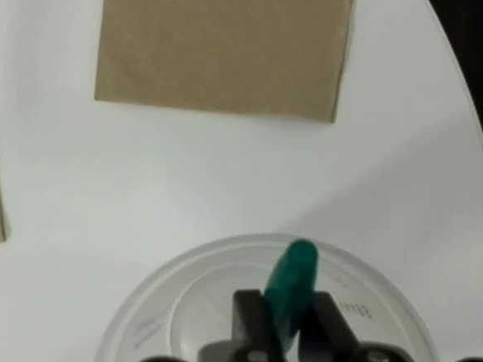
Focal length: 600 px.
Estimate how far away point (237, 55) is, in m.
0.26
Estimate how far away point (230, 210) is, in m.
0.26
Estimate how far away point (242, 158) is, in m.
0.26
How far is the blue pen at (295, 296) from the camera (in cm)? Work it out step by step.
Real span ≈ 1.3 cm
Endpoints: (268, 282), (311, 304)
Apparent span = sqrt((311 - 268)^2 + (304 - 282)^2) = 48 px
Depth = focal length * real span / apparent span = 600 * 1.3 / 48 = 16.2 cm
